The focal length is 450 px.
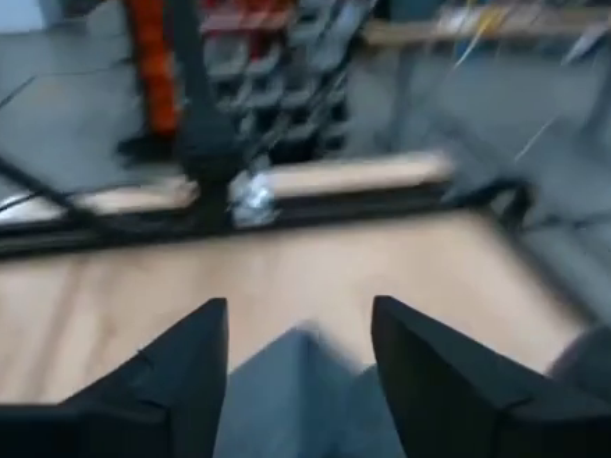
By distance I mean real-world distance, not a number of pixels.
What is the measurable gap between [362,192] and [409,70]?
2262mm

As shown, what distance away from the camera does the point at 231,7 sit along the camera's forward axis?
2.204 metres

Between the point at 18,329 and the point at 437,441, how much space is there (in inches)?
20.98

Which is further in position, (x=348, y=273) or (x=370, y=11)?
(x=370, y=11)

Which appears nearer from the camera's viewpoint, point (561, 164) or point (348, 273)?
point (348, 273)

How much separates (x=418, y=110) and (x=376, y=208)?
3205 millimetres

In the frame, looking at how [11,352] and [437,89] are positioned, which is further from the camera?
[437,89]

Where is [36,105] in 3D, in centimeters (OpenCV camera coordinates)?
(-238.9, -110.7, 373.1)

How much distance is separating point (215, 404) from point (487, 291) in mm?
509

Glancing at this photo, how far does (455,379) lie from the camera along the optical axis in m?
0.069

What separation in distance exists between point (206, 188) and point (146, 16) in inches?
90.01

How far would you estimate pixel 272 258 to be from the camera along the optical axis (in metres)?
0.590

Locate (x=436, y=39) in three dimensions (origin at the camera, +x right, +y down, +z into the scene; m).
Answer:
(0.622, -0.913, 2.253)

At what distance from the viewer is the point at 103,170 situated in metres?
2.657

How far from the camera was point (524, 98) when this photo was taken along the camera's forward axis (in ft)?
12.612

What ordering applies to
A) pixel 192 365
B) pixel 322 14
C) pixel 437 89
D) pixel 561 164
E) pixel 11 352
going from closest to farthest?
pixel 192 365 < pixel 11 352 < pixel 322 14 < pixel 561 164 < pixel 437 89

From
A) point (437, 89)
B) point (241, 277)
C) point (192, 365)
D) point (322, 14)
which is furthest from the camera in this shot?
point (437, 89)

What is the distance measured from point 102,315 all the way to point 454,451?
50.0cm

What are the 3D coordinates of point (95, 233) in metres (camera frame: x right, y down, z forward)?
(-0.297, 0.006, 0.600)

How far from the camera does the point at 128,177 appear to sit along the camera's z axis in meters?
2.596

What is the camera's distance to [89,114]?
3.513 m

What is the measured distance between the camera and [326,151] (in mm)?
2555

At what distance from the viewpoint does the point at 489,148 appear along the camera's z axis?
3.050m
